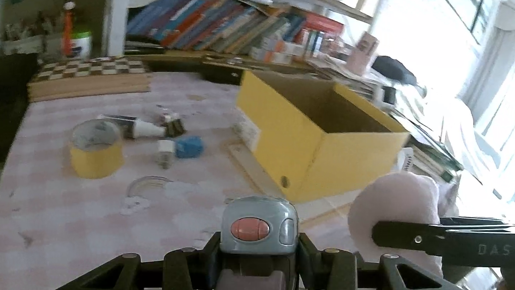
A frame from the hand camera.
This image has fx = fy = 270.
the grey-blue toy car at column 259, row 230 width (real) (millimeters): 34
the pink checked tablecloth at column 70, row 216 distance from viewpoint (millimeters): 254
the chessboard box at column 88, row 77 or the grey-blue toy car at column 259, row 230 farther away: chessboard box
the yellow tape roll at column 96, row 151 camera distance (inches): 11
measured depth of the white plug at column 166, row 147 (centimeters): 36
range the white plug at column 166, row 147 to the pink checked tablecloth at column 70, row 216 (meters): 0.16
